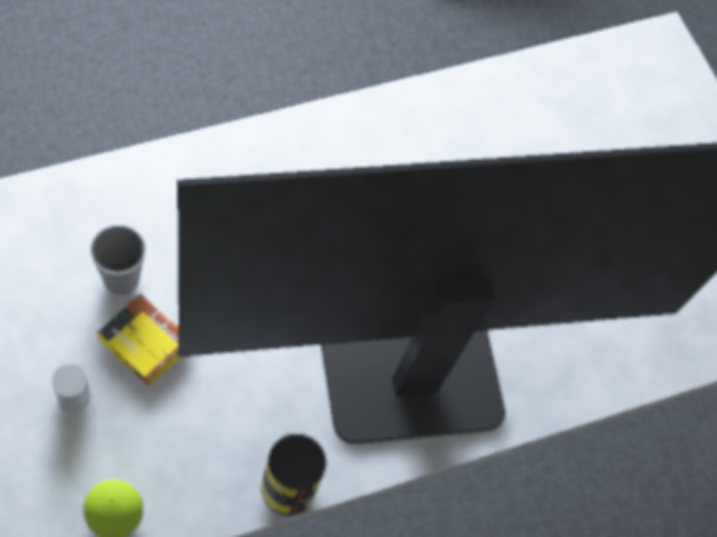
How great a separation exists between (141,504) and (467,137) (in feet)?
2.29

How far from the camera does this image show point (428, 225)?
3.292 feet

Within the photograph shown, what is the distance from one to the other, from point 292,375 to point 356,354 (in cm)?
8.6

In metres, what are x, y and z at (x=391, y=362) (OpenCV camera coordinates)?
(0.042, 0.119, 1.362)

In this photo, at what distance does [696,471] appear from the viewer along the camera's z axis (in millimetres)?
2201

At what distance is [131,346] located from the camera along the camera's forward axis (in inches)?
51.30

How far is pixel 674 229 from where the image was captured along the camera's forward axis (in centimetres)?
109.7

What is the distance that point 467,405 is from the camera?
135.1 centimetres

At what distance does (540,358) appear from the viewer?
1407 millimetres

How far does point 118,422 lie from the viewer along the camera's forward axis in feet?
4.20

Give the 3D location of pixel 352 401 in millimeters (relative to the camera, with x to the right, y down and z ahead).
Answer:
(-7, 165, 1330)

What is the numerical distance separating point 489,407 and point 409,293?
28.7 centimetres

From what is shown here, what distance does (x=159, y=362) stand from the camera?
1299 millimetres

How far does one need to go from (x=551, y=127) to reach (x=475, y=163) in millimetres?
688
